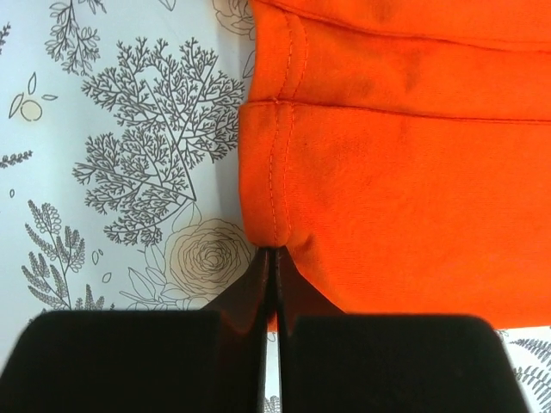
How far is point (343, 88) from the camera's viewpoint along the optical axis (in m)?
0.130

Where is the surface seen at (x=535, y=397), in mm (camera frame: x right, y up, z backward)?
(159, -115, -205)

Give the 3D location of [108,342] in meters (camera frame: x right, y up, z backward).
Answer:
(-0.016, -0.013, -0.033)

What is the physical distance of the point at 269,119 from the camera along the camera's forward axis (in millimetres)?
130

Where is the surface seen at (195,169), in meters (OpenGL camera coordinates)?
(-0.033, 0.016, -0.137)

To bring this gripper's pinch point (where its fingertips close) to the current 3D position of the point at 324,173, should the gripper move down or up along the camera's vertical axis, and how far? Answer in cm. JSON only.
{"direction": "up", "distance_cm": 3.4}

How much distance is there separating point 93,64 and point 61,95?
0.017 metres

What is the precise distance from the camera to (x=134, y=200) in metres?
0.138

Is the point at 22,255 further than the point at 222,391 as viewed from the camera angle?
Yes

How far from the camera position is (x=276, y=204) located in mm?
139

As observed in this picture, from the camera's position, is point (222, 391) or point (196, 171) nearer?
point (222, 391)

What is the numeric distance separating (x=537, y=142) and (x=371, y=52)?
0.282 ft

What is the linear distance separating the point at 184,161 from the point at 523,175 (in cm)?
14.9

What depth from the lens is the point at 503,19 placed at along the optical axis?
127mm

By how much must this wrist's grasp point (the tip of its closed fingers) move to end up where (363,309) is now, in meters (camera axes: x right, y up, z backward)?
(0.043, -0.028, -0.012)

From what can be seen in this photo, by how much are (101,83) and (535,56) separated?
0.558 ft

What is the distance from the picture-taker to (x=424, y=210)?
0.150 metres

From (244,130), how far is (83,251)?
0.085m

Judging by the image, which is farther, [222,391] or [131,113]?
[131,113]

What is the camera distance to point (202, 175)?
13.9 cm

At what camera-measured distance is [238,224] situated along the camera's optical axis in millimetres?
147

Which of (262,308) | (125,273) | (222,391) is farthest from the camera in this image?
(125,273)

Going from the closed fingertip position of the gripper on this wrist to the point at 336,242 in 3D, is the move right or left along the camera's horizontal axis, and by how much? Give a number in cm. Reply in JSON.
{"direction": "right", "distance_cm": 2.8}

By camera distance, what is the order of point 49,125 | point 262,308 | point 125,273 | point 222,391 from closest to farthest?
point 222,391, point 262,308, point 49,125, point 125,273

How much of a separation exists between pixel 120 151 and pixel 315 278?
97 mm

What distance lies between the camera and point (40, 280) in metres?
0.142

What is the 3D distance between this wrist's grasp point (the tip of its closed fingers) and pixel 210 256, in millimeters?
27
